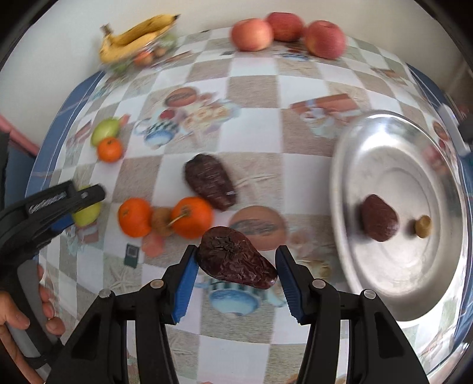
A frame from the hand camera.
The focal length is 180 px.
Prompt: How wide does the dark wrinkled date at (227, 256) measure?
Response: I'd put it at 3.1 centimeters.

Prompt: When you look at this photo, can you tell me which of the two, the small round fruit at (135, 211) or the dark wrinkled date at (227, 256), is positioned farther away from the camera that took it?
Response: The small round fruit, I'd say.

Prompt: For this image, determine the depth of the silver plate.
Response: 15.0 centimeters from the camera.

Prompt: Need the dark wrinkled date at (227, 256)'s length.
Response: Maybe 4.9 centimeters.

